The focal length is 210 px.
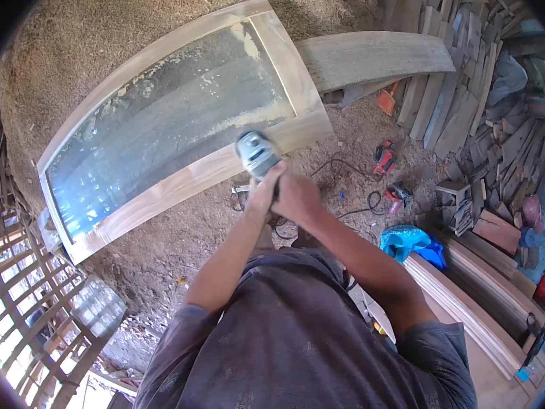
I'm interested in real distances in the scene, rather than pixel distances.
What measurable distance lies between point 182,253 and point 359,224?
1303mm

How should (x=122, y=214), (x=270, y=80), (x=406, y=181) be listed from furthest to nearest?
(x=406, y=181), (x=122, y=214), (x=270, y=80)

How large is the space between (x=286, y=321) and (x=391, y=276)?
19.2 centimetres

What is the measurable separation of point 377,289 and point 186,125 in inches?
23.07

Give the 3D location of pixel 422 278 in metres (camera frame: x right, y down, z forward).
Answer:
(1.187, 0.580, 1.277)

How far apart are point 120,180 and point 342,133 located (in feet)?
4.16

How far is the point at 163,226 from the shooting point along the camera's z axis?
1.32 metres

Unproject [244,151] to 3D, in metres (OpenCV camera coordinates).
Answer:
(-0.059, -0.111, 0.428)

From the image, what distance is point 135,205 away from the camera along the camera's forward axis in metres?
0.53

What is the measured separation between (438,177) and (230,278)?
1.93 meters

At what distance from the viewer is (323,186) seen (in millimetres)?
1377

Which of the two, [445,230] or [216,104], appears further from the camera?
[445,230]

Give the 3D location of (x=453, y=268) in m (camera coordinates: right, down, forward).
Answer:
(1.366, 0.472, 1.077)

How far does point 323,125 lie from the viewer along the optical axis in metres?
0.50

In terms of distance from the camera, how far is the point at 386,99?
116.4cm

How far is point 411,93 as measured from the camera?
1.12 m

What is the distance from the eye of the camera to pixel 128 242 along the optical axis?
124.3cm

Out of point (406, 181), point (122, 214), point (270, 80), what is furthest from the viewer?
point (406, 181)

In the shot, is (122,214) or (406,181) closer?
(122,214)

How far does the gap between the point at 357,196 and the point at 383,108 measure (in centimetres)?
66.8

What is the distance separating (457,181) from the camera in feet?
4.65

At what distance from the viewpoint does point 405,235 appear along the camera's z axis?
49.93 inches
